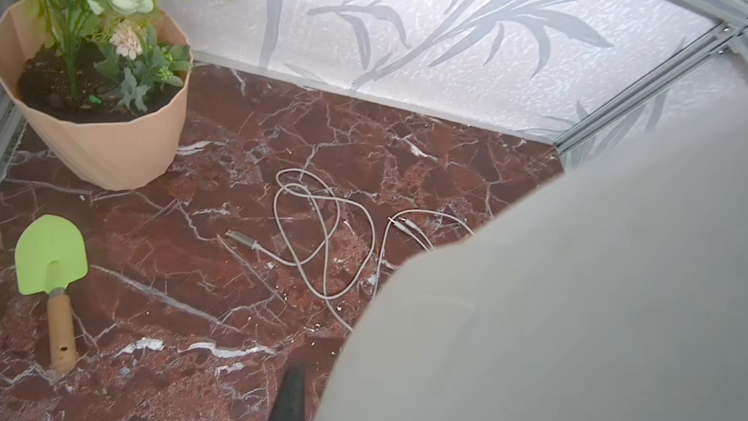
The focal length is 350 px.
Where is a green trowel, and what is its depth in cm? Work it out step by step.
Location: (51, 262)
Edges: (46, 215), (62, 373)
Size in the image = sqrt((62 - 46)^2 + (373 - 215)^2) = 159 px
Real size: about 19.3 cm
Depth = focal length * real size / size in the image = 350 * 19.3 / 159 = 42.5 cm
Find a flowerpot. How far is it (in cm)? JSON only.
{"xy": [118, 155], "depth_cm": 41.5}
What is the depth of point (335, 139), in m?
0.697
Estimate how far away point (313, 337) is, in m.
0.519
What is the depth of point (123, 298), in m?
0.463
